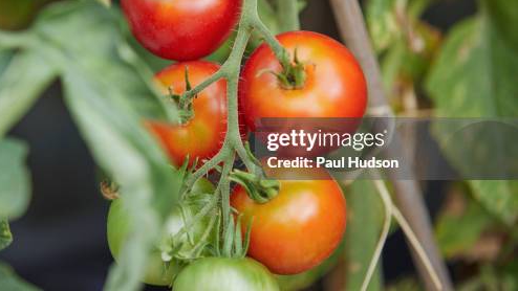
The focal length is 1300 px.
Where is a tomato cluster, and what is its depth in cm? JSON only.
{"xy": [206, 126], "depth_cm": 67.6}
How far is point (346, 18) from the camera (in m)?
0.807
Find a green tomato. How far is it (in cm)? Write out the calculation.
Location: (165, 244)
Edge pixels: (113, 256), (207, 217)
Span in the image = √((207 - 113)² + (256 - 217)²) = 102 px
Actual span ≈ 5.0 cm
Depth = focal length × actual span / span in the image = 1300 × 5.0 / 102 = 63.7 cm
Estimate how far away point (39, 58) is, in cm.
48.5
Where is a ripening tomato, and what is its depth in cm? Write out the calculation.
Location: (317, 87)
Edge pixels: (239, 87), (363, 75)
Span in the image = √((363 - 239)² + (87 - 75)²) = 125 px
Actual span ≈ 6.4 cm
Depth = focal length × actual span / span in the image = 1300 × 6.4 / 125 = 66.6 cm
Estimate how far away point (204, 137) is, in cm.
67.6
